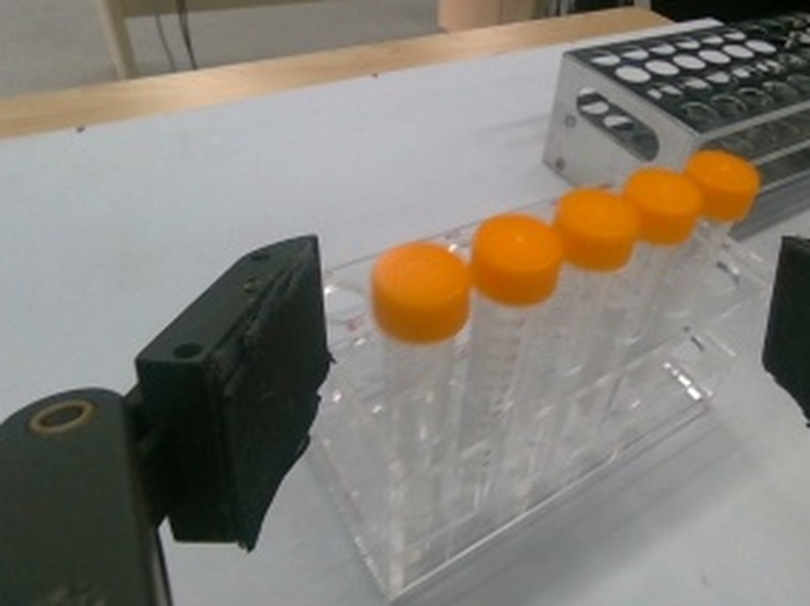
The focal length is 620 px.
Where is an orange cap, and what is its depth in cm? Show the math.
Pixel: (419, 277)
Edge pixels: (420, 243), (420, 342)
Span in the image = 342 − 243 = 99 px
Physical span ≈ 2.1 cm
Depth = focal length × physical span / span in the image = 620 × 2.1 / 99 = 13.2 cm
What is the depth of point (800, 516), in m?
0.23
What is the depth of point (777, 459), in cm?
24.7
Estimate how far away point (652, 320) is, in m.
0.20
